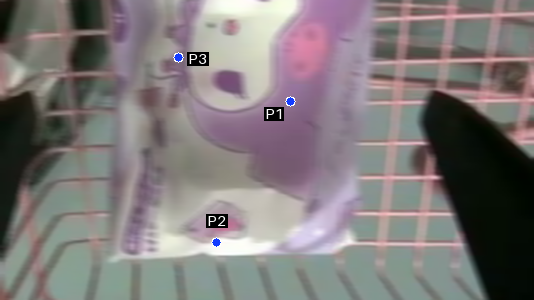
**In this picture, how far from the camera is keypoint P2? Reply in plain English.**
Looks like 17.5 centimeters.

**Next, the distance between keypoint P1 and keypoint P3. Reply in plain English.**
Close to 3.5 centimeters.

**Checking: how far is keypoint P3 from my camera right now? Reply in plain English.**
Depth: 14.4 centimeters.

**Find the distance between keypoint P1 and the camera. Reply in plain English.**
About 14.9 centimeters from the camera.

